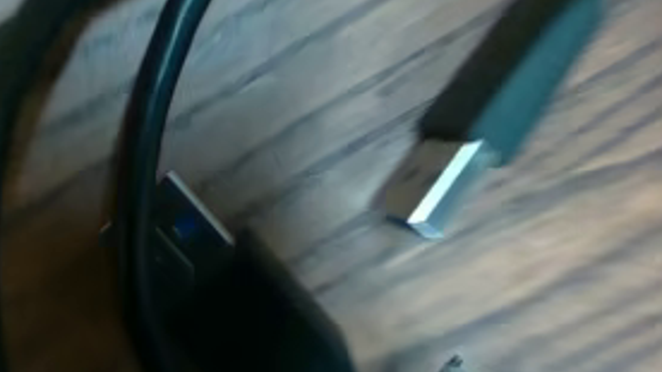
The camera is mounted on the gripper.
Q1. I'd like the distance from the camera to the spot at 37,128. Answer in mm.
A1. 96

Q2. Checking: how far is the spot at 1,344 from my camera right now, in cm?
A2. 9.4

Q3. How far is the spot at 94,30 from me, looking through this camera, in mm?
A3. 98

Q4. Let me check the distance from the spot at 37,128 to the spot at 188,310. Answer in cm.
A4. 3.1

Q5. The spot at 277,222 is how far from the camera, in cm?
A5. 10.5

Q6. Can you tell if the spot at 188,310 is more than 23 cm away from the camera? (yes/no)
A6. No

